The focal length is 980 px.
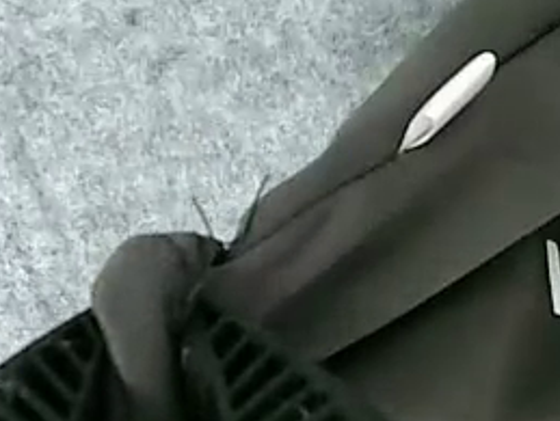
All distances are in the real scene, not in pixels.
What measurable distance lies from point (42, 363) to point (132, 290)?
0.64 inches

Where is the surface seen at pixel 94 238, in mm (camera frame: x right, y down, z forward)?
(-47, 7, 248)

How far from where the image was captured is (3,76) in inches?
9.37

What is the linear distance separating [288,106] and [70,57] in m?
0.055

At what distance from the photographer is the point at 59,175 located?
0.800ft

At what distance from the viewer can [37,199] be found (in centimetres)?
24.6

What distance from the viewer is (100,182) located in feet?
0.800

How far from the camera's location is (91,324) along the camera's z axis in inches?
4.82

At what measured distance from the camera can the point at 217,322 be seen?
122 mm

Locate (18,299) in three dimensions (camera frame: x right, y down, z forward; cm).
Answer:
(-6.8, 2.3, 25.3)

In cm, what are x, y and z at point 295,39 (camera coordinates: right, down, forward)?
(0.4, -4.1, 23.2)

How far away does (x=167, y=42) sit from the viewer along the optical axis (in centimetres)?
23.4

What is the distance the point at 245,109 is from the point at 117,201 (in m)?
0.040

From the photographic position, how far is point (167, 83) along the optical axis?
9.31 inches

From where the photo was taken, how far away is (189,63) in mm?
235
